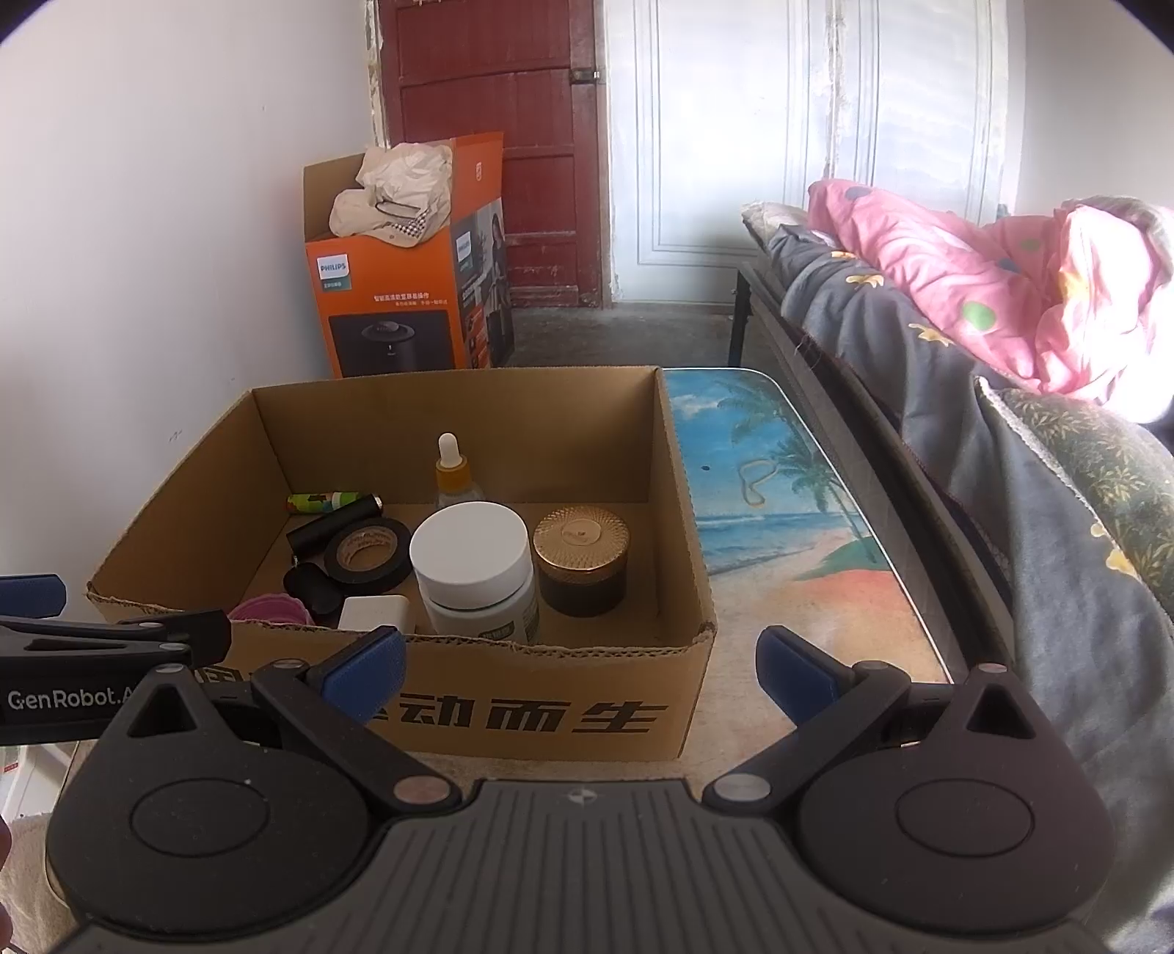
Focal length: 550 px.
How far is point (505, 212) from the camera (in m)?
1.762
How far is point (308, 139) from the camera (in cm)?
116.5
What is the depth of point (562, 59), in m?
1.393
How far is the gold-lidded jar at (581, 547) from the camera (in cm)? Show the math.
Actual span ≈ 6.6 cm
Edges: (581, 505), (581, 616)
Span in the image = 616 - 505 = 111 px
Distance = focal length * actual span / span in the image = 550 * 6.6 / 111 = 32.7 cm
